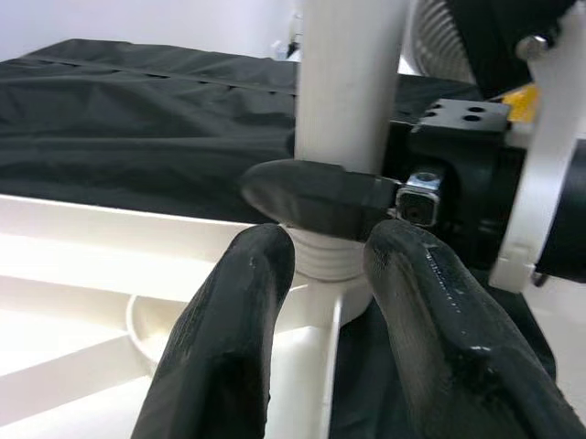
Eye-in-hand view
**Where along the depth axis is the surface at x=564, y=55, counting from the camera, in millimetres? Digits only.**
85

**Is it the surface at x=382, y=168 or the surface at x=428, y=22 that's closer to the camera?**
surface at x=382, y=168

**please estimate depth for the surface at x=534, y=127
Report lengths in millimetres. Digits only.**
96

**What margin of depth does the surface at x=369, y=83 have over the surface at x=179, y=350, in millimetres? Digits only.**
72

**Between the surface at x=382, y=168 and the surface at x=564, y=55, what's the distance, in millimetres? Digits only.**
73

